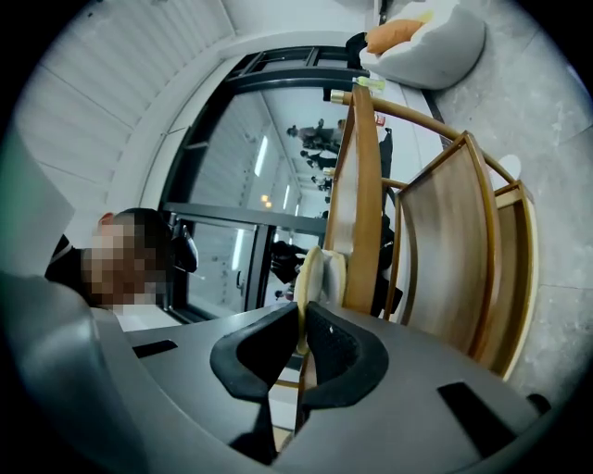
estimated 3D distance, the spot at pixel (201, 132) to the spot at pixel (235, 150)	191.2 cm.
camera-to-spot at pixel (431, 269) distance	26.1 cm.
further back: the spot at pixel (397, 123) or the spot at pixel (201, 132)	The spot at pixel (201, 132).
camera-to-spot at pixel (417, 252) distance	32.5 cm.
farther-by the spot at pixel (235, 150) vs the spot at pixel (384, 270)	230.5 cm.
